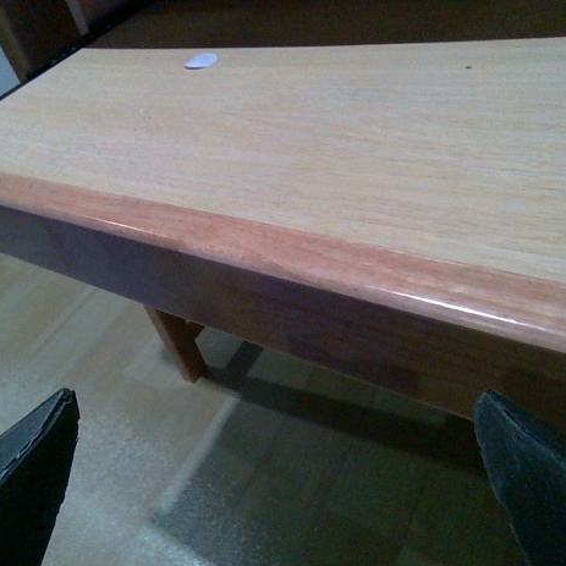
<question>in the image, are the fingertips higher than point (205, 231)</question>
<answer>No.</answer>
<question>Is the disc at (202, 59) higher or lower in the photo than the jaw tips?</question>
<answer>Higher.</answer>
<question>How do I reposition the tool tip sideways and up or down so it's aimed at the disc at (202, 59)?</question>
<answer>Left by 31 millimeters, then up by 45 millimeters.</answer>
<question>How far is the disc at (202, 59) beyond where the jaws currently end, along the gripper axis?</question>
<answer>309 millimeters.</answer>
